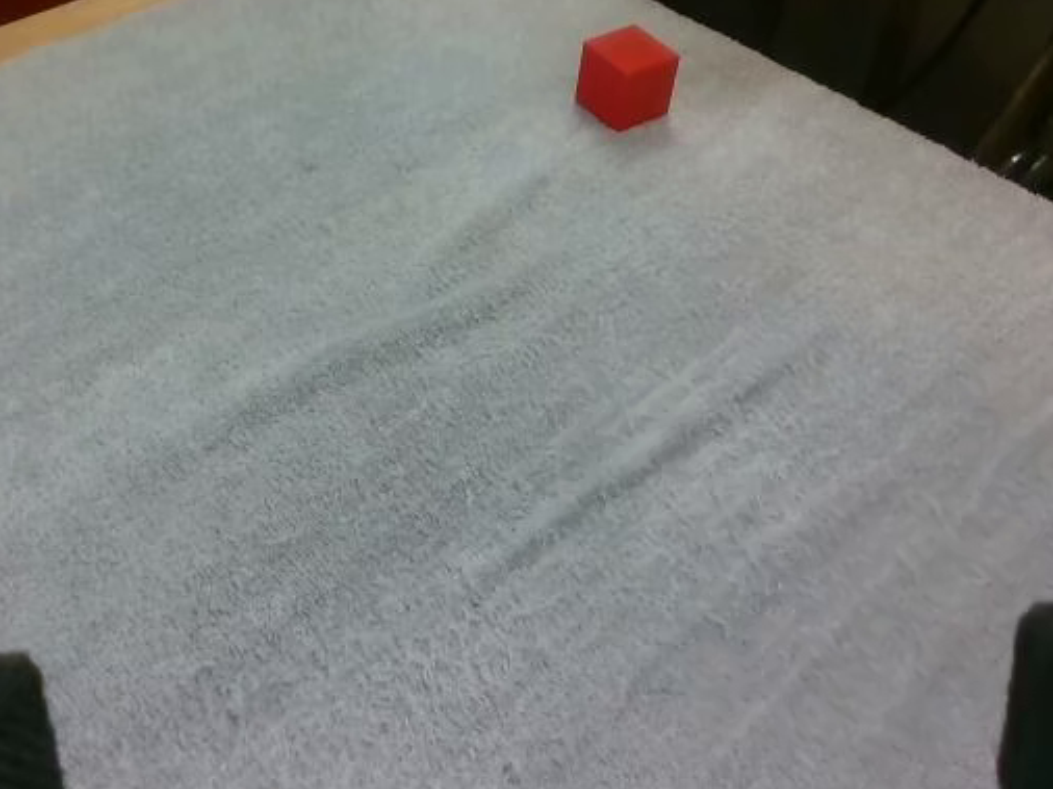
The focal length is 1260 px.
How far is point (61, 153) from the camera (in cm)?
66.2
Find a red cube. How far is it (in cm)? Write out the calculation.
Pixel: (625, 84)
Edge pixels: (616, 129), (636, 27)
Size in pixels = √((636 − 616)² + (129 − 27)²) = 104 px
Real size ≈ 5.9 cm
Depth = focal length × real size / size in pixels = 1260 × 5.9 / 104 = 71.5 cm
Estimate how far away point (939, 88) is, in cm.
172.8
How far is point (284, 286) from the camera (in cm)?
59.5
